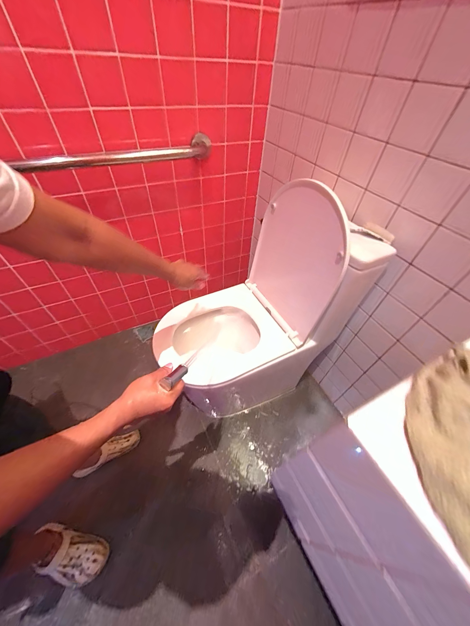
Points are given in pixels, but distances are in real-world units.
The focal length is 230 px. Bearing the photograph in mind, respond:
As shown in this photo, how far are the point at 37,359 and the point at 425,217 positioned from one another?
1453 millimetres

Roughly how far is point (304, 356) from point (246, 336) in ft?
0.996

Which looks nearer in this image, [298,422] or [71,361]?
[298,422]

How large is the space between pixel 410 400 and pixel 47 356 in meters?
1.312

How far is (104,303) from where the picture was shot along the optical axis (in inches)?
39.78

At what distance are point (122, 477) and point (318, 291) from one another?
40.29 inches

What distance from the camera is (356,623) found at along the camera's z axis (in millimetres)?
303

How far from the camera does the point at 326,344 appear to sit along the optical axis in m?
0.907

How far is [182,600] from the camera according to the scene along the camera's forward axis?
2.060 feet

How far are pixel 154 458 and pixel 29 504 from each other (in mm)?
835

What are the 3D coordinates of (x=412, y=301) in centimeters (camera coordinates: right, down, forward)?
(45.0, -3.0, 58.2)

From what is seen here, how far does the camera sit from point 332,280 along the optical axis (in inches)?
29.88

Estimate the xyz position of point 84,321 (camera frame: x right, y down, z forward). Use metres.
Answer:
(-0.677, 0.038, 1.030)

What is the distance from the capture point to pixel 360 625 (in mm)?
292

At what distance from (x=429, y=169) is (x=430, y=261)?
186 millimetres

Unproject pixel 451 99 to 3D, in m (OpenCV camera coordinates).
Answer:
(0.382, -0.378, 0.405)

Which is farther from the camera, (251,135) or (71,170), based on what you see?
(251,135)

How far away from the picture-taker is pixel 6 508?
9.69 inches

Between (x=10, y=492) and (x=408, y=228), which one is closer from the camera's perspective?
(x=10, y=492)

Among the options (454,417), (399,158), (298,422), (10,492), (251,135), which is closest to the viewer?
(454,417)

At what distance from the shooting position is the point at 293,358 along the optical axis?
3.314 feet

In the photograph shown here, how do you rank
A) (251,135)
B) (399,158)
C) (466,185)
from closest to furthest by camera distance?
1. (466,185)
2. (399,158)
3. (251,135)

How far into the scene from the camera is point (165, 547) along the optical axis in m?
0.723
